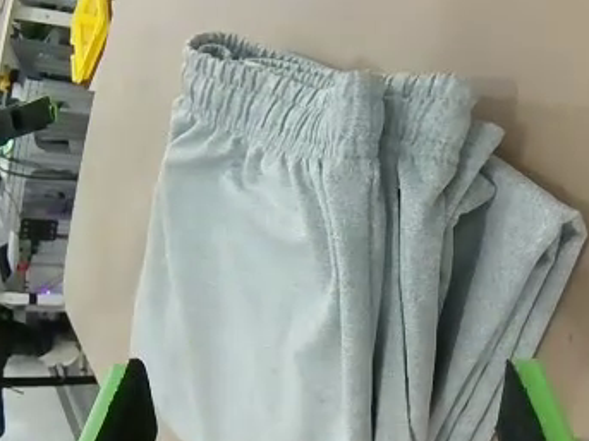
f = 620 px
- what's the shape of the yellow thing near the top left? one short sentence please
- it's long and narrow.
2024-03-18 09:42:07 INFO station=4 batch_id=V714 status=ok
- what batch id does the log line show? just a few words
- batch id V714
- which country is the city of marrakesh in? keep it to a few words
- morocco
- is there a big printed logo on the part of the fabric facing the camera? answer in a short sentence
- no, the fabric facing the camera is plain.
- Camera-to-point at (368, 12) range? Roughly is fine. Tell me briefly.
- Roughly 36 centimeters from the viewpoint.
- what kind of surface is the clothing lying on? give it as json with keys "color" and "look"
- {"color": "tan", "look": "flat and plain"}
